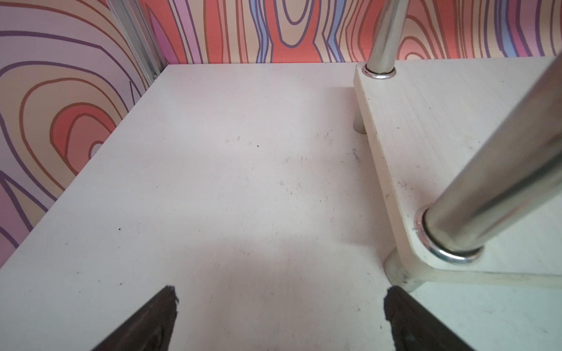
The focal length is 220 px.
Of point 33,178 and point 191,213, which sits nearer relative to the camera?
point 191,213

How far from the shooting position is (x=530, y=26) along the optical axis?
346mm

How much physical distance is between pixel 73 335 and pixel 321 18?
0.46 meters

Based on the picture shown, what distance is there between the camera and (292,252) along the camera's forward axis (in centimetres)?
17.4

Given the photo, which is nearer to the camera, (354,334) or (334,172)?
(354,334)

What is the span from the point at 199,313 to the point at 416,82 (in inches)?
9.94

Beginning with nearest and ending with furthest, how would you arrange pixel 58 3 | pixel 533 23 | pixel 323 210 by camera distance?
pixel 323 210, pixel 58 3, pixel 533 23

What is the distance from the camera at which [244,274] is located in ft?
0.55

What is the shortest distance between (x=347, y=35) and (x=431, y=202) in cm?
35.1

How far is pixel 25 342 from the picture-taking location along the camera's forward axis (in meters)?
0.15

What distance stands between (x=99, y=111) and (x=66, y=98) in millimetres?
43

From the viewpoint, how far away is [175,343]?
0.14 m

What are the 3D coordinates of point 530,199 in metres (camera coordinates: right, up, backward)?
(0.078, -0.007, -0.068)

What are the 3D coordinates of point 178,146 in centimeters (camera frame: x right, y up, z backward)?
(-12.3, 3.2, -25.9)

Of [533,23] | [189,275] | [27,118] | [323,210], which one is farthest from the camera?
[533,23]

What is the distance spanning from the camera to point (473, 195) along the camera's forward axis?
0.08 m

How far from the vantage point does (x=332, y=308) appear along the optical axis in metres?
0.15

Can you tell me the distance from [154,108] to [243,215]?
0.22 metres

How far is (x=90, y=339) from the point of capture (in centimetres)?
14.6

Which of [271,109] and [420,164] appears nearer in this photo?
[420,164]

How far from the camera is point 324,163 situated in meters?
0.23

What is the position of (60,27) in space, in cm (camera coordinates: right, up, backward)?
(-27.8, 17.5, -27.4)

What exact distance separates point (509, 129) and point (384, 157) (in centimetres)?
7.8
